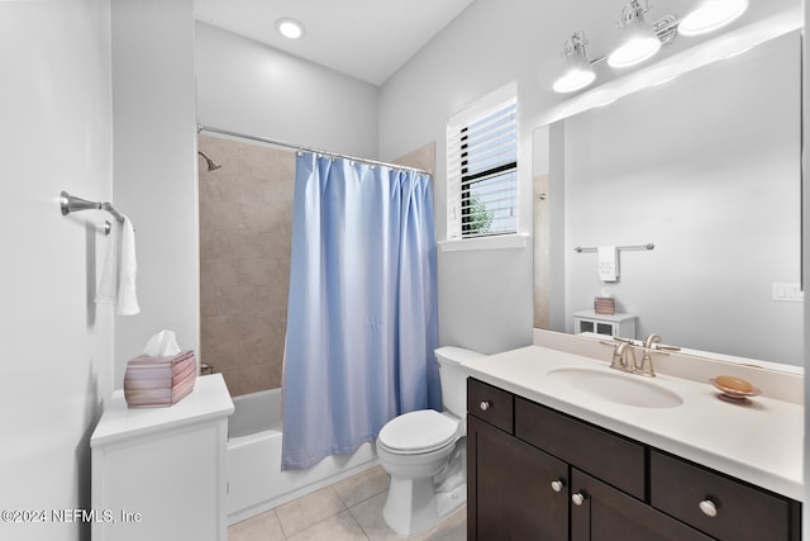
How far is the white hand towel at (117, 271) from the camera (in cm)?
109.4
